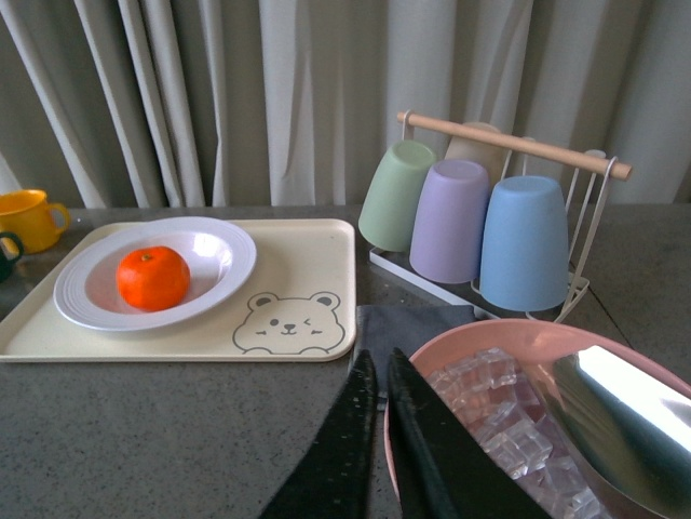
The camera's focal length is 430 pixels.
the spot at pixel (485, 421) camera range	293 mm
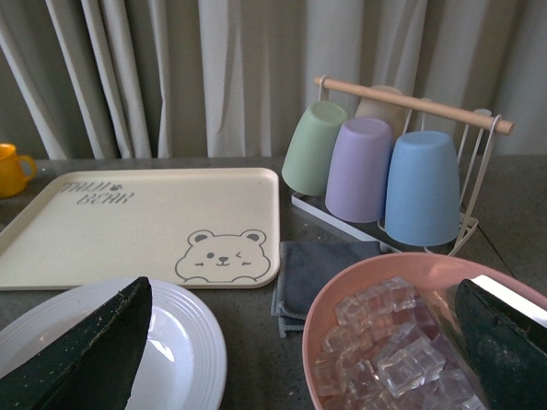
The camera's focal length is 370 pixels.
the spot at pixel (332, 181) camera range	428 mm
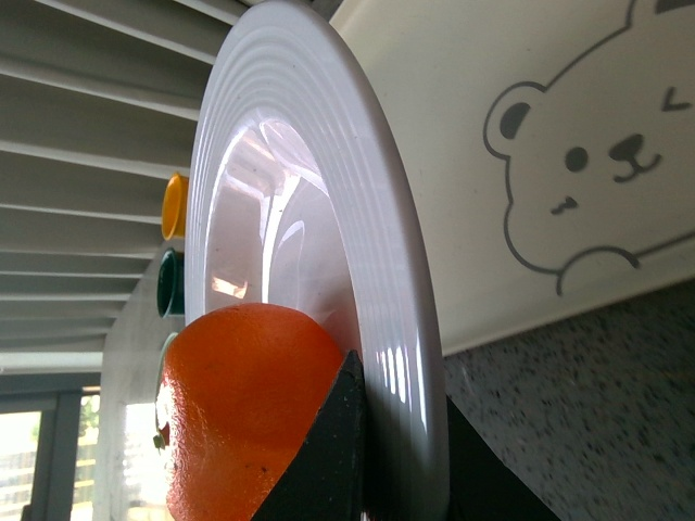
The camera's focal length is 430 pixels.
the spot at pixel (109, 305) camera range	1060 mm
